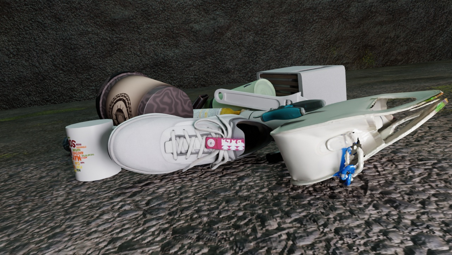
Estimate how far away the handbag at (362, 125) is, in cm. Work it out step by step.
Endpoints: (287, 167), (447, 99)
Actual span ≈ 22.7 cm
Span in the image = sqrt((447 - 287)^2 + (167 - 99)^2) = 174 px
Focal length ≈ 320 px
Depth = focal length * actual span / span in the image = 320 * 22.7 / 174 = 41.7 cm
